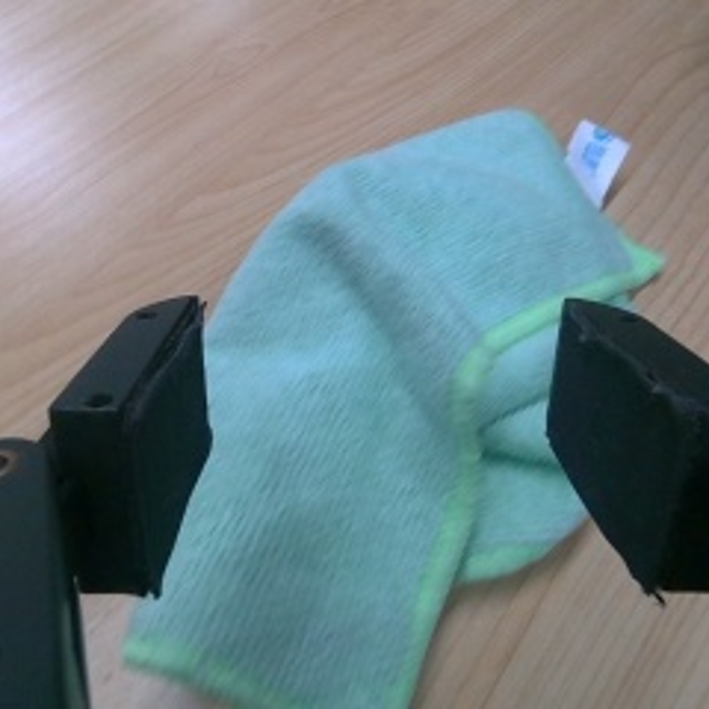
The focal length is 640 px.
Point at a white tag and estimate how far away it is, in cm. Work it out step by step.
Pixel: (598, 149)
Edges: (569, 151), (614, 173)
Size in the image = √((614 − 569)² + (173 − 151)²) = 50 px
True size ≈ 1.8 cm
Distance = focal length × true size / size in the image = 640 × 1.8 / 50 = 23.0 cm
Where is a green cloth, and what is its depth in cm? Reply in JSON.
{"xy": [385, 491], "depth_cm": 16.4}
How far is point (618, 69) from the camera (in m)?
0.29
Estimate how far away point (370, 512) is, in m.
0.16
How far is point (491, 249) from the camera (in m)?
0.20
